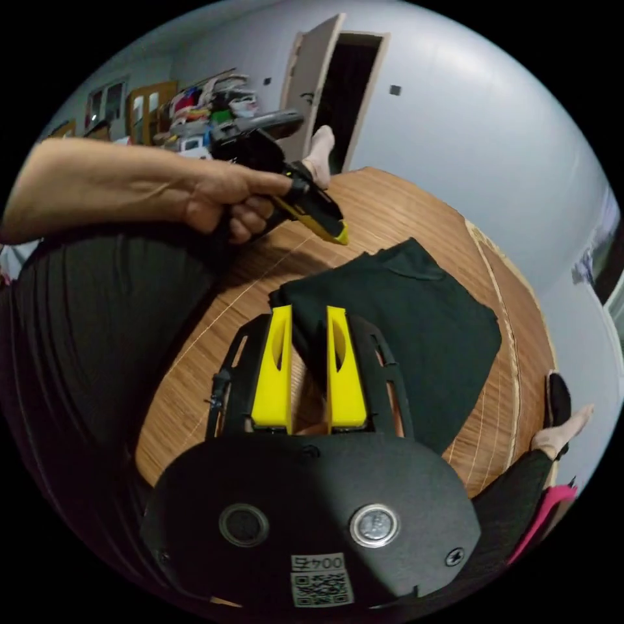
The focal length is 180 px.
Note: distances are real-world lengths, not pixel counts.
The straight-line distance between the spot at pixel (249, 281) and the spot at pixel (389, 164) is 233.2 cm.
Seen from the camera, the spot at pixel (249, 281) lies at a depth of 31.9 cm.
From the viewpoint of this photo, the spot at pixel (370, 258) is 36.1 cm away.
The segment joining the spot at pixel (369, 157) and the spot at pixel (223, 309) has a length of 249.6 cm.
